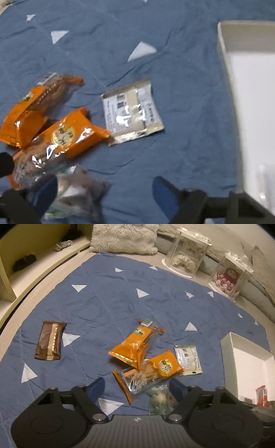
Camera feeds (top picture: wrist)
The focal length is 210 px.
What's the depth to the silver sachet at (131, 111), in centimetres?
About 25.2 centimetres.
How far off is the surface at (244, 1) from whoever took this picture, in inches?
About 12.6 inches.
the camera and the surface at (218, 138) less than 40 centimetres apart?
Yes.
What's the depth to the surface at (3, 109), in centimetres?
About 28.7 centimetres.
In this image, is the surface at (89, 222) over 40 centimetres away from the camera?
No.
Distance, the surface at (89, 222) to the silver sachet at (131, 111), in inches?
About 5.3 inches.
